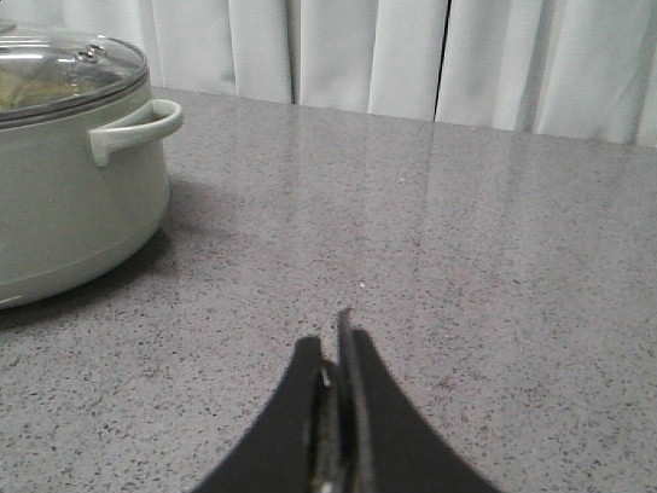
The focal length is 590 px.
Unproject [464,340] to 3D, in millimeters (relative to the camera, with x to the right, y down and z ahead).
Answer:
(90, 62, 398)

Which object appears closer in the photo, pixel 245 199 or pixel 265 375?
pixel 265 375

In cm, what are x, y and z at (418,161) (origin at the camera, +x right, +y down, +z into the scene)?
(10.1, -9.6, 66.7)

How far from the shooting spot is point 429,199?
22.90 inches

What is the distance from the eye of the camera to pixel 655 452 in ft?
1.067

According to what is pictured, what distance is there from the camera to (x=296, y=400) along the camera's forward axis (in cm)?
8.9

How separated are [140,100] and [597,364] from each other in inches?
13.61

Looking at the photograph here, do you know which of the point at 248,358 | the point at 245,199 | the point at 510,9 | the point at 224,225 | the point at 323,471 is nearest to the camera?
the point at 323,471

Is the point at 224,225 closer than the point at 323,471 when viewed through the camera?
No

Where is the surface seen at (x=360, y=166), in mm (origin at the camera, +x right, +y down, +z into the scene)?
(35, -88, 647)

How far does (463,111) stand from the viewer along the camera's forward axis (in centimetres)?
77.4

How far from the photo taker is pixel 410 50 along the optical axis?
29.54 inches

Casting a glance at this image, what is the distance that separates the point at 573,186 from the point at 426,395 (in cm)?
36.2

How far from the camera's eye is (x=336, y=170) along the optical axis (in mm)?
635

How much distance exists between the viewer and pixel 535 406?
35.0cm

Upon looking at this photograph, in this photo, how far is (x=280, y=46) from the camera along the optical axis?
795 mm

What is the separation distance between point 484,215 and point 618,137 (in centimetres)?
29.6

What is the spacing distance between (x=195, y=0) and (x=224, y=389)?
2.032 feet

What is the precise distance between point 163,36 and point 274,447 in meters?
0.854

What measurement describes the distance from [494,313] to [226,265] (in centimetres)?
20.4

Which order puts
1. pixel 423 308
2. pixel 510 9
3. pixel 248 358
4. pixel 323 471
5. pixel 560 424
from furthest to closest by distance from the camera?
pixel 510 9, pixel 423 308, pixel 248 358, pixel 560 424, pixel 323 471

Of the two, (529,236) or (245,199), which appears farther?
(245,199)

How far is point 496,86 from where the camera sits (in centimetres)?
75.1
